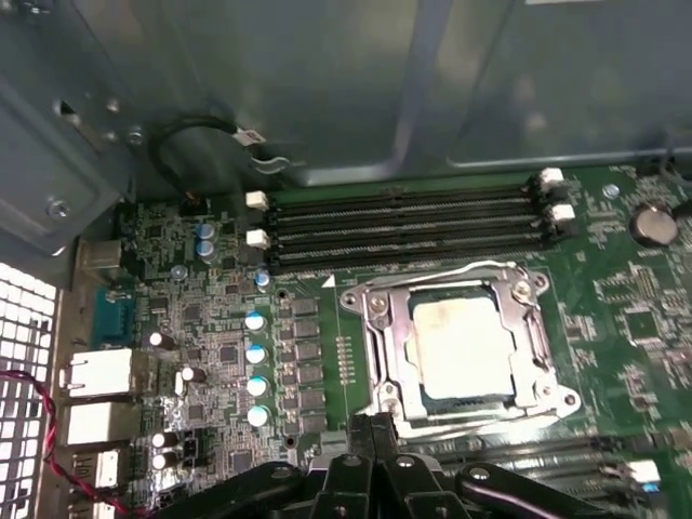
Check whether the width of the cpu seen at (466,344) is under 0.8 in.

No

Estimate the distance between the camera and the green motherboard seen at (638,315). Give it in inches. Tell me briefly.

Roughly 8.2 in from the viewpoint.

